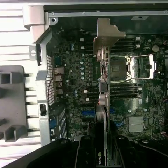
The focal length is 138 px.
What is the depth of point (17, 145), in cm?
39.9
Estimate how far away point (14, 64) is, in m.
0.382
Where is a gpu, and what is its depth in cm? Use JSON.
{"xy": [103, 105], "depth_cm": 15.5}
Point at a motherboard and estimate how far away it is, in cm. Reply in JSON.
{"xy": [72, 70], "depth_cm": 36.5}
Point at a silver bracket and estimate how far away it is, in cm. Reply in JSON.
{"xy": [107, 33], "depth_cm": 11.9}
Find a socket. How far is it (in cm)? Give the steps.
Pixel: (119, 66)
Edge pixels: (118, 56), (118, 80)
Size in the image = 80 − 56 = 24 px
Real size ≈ 6.5 cm
Depth = focal length × real size ÷ size in the image = 138 × 6.5 ÷ 24 = 37.4 cm
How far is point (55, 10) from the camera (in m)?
0.217
